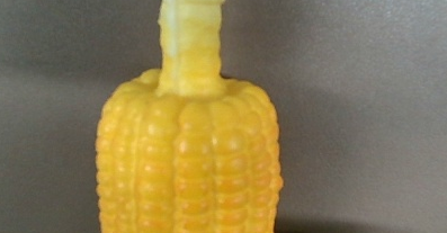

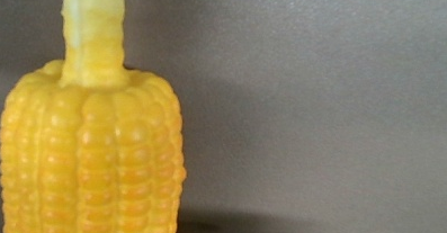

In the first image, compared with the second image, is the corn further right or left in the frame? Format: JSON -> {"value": "right"}
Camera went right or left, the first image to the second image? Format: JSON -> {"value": "right"}
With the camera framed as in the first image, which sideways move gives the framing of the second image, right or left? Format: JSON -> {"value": "right"}
